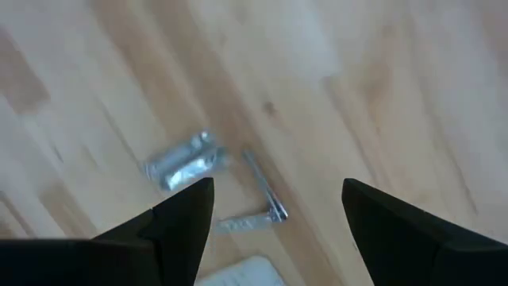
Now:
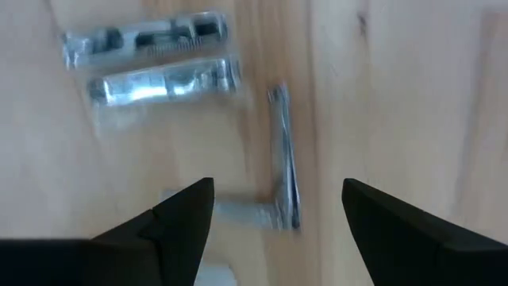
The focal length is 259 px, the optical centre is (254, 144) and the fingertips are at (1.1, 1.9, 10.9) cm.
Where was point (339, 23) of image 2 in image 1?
[257, 112]
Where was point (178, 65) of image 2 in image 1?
[195, 158]
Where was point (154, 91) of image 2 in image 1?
[189, 174]
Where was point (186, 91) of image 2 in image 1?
[204, 169]
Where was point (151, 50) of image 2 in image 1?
[181, 158]
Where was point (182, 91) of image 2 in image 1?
[202, 170]
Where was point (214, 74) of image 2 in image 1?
[213, 157]
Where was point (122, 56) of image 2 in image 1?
[170, 164]
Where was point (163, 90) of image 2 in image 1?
[193, 172]
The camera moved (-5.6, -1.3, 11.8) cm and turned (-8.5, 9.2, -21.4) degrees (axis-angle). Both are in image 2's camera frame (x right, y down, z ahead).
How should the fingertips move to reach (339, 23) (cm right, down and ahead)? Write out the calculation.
Same point in image 1: (257, 112)
Lens distortion: small
With the camera's turn undone = (257, 112) rotated by (8.5, -9.2, 21.4) degrees = (235, 68)
Disparity in x = 235 - 339 = -104 px
Pixels from centre = 235 - 254 = -19 px
Depth = (focal length * move right - pixels from centre * move ahead) / disparity = (259 * (-5.6) - (-19) * 11.8) / (-104) = (-1450.4 - (-224.2)) / (-104) = -1226.2 / (-104) = 11.8 cm
Right of the camera = (x - centre x) * depth / focal length = (339 - 254) * 11.8 / 259 = 3.9 cm
Down from the camera = (y - centre y) * depth / focal length = (23 - 144) * 11.8 / 259 = -5.5 cm
Offset = (right, down, depth) - fingertips = (3.9, -5.5, 11.8) - (1.1, 1.9, 10.9) = (2.8, -7.4, 0.9) cm
Between the fingers? no
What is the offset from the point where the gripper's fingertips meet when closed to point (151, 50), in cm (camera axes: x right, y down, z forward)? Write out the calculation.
Same point in image 1: (181, 158)
Lens distortion: small
With the camera's turn undone = (181, 158) rotated by (8.5, -9.2, 21.4) degrees = (141, 82)
Disparity in y = 82 - 50 = 32 px
Pixels from centre = 82 - 144 = -62 px
Depth = (focal length * move down - pixels from centre * move ahead) / disparity = (259 * (-1.3) - (-62) * 11.8) / 32 = (-336.7 - (-731.6)) / 32 = 394.9 / 32 = 12.3 cm
Right of the camera = (x - centre x) * depth / focal length = (151 - 254) * 12.3 / 259 = -4.9 cm
Down from the camera = (y - centre y) * depth / focal length = (50 - 144) * 12.3 / 259 = -4.5 cm
Offset = (right, down, depth) - fingertips = (-4.9, -4.5, 12.3) - (1.1, 1.9, 10.9) = (-6.0, -6.4, 1.4) cm
Between the fingers? no
